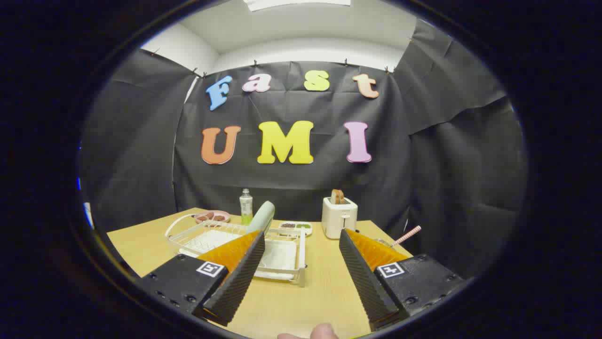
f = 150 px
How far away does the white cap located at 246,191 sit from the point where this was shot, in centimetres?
The z-distance from the camera to the white cap located at 246,191 is 66.3 cm.

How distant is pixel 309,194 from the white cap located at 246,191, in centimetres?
In the real scene, the white cap located at 246,191 and pixel 309,194 are separated by 38.4 cm, point to point.

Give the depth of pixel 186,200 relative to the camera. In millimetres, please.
Pixel 186,200 is at a depth of 848 mm.

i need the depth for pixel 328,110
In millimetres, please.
From the viewpoint of this photo, pixel 328,110 is 940 mm away.

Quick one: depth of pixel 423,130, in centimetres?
The camera sees pixel 423,130 at a depth of 72.0 cm.

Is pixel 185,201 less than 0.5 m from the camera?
no

